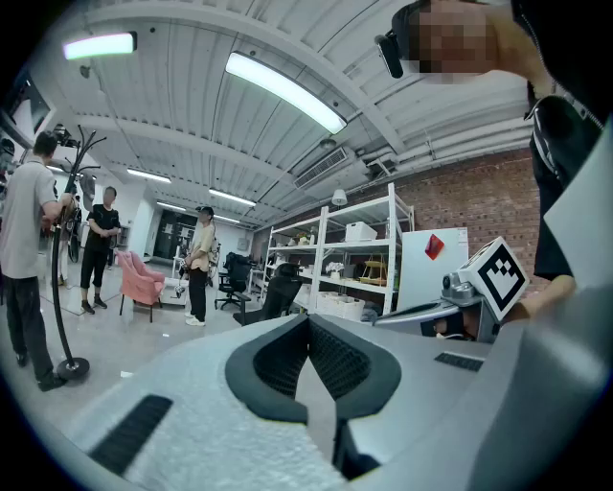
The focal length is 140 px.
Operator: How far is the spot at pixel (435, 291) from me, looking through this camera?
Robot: 0.86 m
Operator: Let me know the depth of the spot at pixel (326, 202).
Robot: 3.18 m
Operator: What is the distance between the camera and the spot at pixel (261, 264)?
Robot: 4.84 m
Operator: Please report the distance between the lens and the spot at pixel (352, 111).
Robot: 1.29 m
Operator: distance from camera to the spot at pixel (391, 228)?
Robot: 1.16 m
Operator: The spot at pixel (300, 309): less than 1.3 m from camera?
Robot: no
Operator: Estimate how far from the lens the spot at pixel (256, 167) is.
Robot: 2.38 m
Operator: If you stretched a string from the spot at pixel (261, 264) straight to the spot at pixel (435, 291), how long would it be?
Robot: 4.74 m
